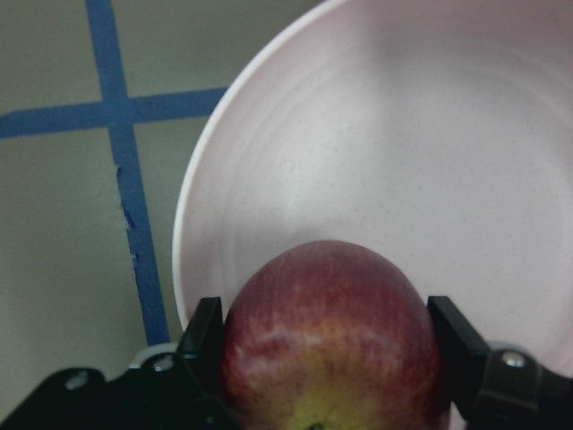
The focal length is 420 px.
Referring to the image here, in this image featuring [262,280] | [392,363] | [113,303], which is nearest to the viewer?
[392,363]

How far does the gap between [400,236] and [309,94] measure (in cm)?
6.8

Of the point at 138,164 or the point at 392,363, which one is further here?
the point at 138,164

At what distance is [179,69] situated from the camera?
16.0 centimetres

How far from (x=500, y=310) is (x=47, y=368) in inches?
7.93

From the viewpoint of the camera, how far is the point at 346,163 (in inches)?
6.48

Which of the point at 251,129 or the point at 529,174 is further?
the point at 529,174

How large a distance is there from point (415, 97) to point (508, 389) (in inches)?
4.18

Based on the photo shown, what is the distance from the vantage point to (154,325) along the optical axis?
0.183 m

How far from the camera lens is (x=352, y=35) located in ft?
0.464

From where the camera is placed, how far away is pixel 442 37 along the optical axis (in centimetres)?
14.7

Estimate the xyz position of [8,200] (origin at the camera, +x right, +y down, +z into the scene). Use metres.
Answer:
(-0.116, -0.005, 0.169)

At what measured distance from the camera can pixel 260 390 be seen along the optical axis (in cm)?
11.2

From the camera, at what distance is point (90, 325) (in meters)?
0.182

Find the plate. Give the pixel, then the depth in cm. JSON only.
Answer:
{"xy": [403, 162], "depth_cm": 16.5}

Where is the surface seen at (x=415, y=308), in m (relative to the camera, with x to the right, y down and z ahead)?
(0.037, 0.029, 0.127)

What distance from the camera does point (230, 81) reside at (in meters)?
0.161

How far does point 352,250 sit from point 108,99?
10.9cm
